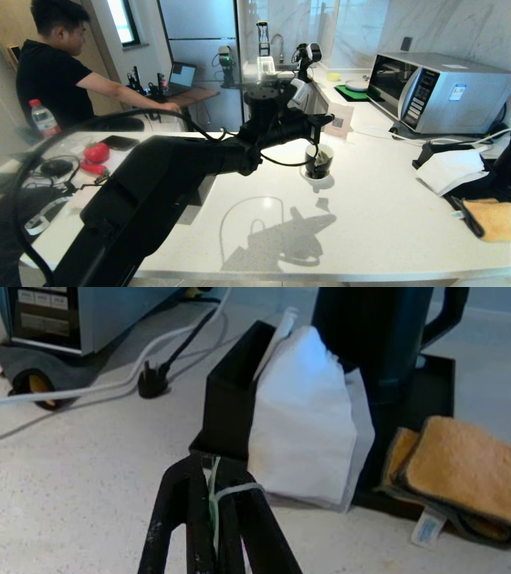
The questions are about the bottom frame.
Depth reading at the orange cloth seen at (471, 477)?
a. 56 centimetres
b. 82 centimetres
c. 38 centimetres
a.
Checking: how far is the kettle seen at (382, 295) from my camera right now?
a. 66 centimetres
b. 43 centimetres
a.
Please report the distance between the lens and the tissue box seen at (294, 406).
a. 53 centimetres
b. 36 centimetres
a.
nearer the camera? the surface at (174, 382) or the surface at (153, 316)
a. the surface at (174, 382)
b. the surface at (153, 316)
a.
